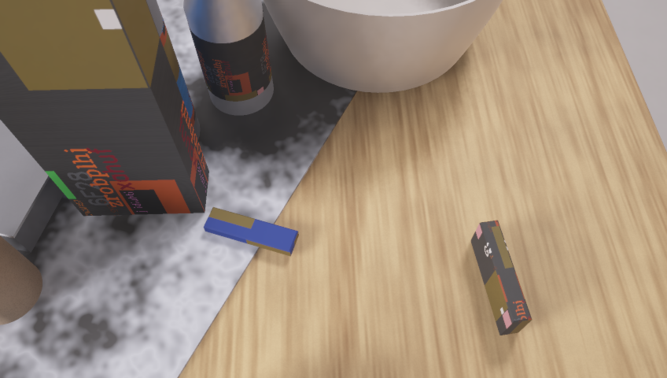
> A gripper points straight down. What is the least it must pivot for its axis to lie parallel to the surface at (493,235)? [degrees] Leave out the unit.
90
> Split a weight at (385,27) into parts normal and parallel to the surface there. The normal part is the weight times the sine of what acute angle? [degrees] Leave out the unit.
6
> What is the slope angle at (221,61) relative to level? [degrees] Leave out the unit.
90
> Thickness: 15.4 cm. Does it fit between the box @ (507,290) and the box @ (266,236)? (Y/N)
N
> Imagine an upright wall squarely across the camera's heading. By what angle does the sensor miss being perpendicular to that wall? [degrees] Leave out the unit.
30
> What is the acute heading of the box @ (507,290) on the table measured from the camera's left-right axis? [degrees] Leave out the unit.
81
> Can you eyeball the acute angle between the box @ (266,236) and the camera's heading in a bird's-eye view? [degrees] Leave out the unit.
73
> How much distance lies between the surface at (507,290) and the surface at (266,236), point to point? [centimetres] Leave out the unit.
13.7
